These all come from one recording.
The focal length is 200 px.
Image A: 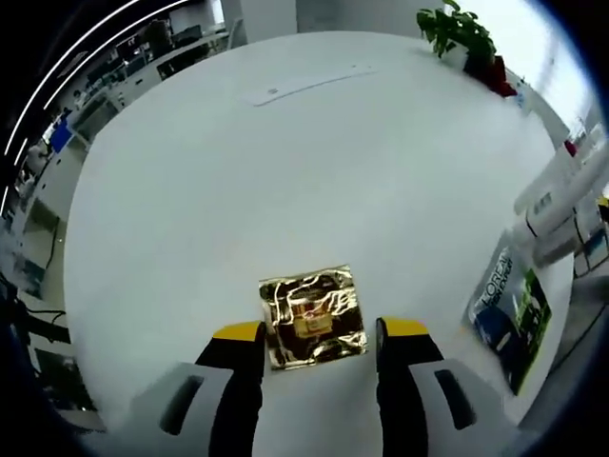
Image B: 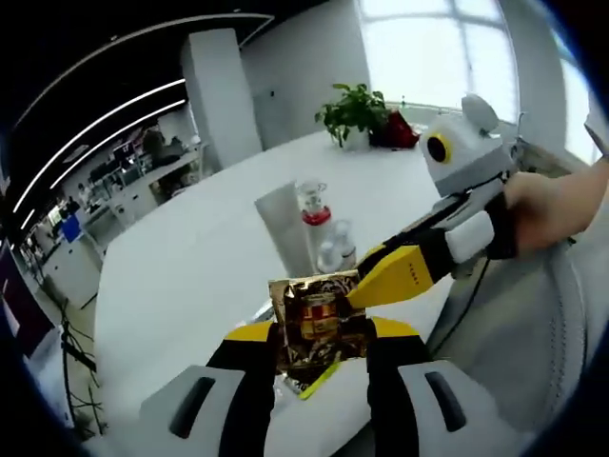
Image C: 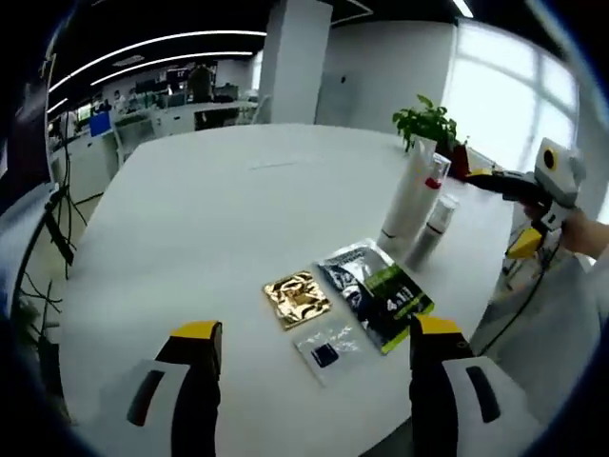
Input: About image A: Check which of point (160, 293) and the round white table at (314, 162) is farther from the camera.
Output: round white table at (314, 162)
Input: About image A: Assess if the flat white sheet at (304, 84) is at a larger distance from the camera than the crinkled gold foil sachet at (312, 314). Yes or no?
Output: yes
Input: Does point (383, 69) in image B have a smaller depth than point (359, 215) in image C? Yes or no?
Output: no
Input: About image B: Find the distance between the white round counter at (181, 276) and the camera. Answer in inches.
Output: 16.4
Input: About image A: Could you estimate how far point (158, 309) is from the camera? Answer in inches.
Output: 4.9
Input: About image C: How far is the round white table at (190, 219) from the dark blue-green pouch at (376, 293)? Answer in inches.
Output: 12.7
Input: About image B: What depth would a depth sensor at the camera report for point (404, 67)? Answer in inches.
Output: 59.5
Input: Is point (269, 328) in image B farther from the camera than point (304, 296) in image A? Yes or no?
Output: no
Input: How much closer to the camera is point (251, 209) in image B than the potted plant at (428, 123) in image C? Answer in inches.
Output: 5.5
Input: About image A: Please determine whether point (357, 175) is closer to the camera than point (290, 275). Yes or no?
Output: no
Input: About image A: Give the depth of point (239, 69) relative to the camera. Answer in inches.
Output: 13.4
